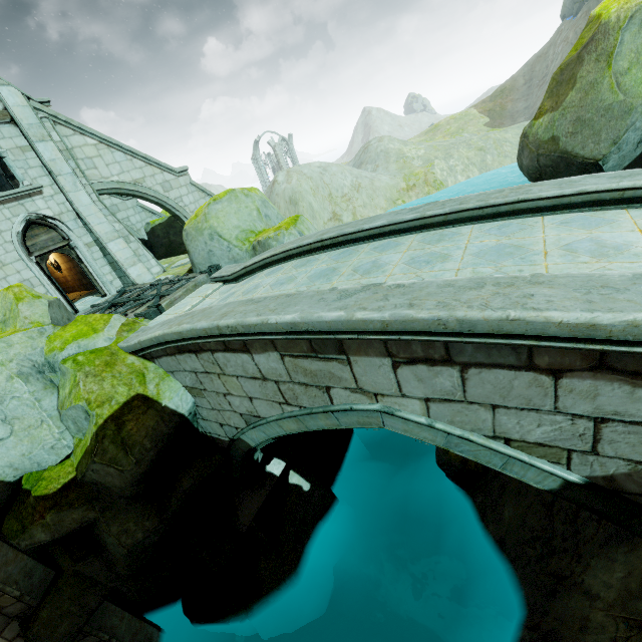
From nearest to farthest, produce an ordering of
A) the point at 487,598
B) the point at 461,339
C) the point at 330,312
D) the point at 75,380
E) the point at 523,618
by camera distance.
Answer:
the point at 461,339
the point at 330,312
the point at 75,380
the point at 523,618
the point at 487,598

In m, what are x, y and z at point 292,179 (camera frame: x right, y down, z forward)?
(-3.76, -18.67, 42.22)

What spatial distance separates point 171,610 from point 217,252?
11013 mm

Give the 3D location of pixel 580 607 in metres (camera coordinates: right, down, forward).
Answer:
(4.69, 5.18, 5.81)

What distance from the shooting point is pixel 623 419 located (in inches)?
106

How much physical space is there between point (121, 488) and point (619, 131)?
37.0 feet

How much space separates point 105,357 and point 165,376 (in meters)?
1.17

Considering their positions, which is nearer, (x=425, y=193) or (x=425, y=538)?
(x=425, y=538)

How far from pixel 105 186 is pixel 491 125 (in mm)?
58034

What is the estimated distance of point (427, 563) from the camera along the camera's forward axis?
1017 cm

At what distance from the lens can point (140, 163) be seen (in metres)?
13.4

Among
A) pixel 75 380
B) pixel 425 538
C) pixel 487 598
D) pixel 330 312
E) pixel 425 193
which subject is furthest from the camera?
pixel 425 193

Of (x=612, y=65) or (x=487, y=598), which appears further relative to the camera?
(x=487, y=598)

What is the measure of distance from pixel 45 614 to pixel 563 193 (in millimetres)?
11506

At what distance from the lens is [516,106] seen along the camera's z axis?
50969 millimetres

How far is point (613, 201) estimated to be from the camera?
4.25 metres

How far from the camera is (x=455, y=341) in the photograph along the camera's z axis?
2.88 meters

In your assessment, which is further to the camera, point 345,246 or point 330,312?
point 345,246

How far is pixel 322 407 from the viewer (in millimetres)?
4566

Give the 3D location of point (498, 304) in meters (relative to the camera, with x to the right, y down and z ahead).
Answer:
(1.44, -0.13, 2.62)

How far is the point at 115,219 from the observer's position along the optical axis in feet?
41.1

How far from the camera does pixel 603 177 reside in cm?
445

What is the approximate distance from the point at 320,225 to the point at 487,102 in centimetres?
3956
